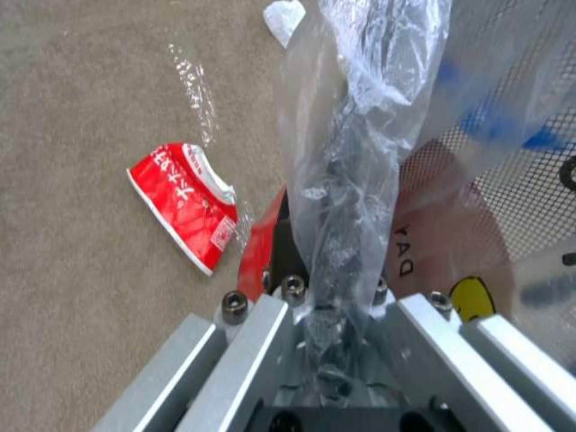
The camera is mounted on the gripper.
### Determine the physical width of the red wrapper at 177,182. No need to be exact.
It's about 10 centimetres across.

